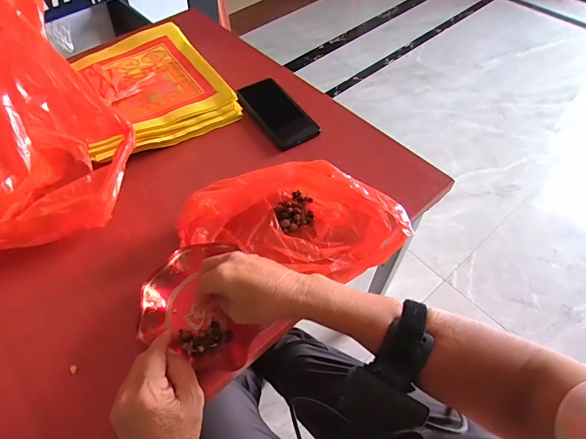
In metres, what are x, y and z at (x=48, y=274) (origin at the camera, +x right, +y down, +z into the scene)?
(-0.295, 0.067, 0.430)

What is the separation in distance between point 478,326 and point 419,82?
4.834ft

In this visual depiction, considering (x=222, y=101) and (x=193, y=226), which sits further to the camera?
(x=222, y=101)

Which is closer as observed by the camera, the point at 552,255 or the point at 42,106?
the point at 42,106

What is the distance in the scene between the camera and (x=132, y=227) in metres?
0.47

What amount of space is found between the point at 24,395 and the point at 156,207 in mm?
247

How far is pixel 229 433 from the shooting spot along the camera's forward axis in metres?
0.46

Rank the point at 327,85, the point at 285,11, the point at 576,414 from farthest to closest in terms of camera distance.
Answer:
the point at 285,11
the point at 327,85
the point at 576,414

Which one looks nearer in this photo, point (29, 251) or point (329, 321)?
point (329, 321)

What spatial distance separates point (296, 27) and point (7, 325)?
1750 millimetres

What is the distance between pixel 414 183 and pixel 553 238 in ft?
2.64

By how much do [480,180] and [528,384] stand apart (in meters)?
1.09

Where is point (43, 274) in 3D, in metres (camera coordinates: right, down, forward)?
(-0.301, 0.066, 0.430)

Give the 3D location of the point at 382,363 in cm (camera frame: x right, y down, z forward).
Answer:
(7.8, 12.5, 30.9)

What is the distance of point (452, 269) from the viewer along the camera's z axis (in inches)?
40.44

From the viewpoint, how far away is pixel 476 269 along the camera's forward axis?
102.8 centimetres

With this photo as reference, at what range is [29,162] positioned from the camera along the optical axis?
413 mm

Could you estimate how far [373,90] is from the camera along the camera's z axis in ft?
4.88

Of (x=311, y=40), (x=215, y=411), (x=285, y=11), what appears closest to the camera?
(x=215, y=411)

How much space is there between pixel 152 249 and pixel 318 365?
31.1 cm

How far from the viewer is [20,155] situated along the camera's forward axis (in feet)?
1.34

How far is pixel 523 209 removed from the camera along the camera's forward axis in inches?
44.11

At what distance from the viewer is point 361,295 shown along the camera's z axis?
0.32 m
